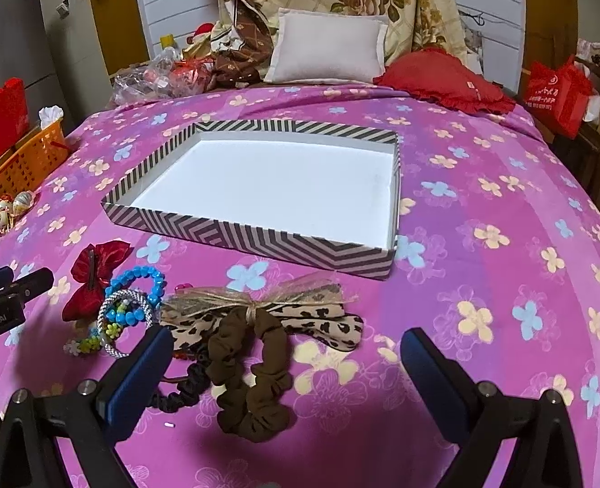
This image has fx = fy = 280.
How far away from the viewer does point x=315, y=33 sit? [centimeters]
Estimated at 77.1 cm.
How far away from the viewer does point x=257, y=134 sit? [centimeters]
Estimated at 39.8 cm.
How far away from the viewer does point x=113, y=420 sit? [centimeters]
Estimated at 5.2 cm.
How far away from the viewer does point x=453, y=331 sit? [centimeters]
Estimated at 17.8 cm.
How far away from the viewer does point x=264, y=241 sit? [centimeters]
Estimated at 22.3 cm.
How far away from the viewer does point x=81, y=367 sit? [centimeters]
Estimated at 16.3 cm.
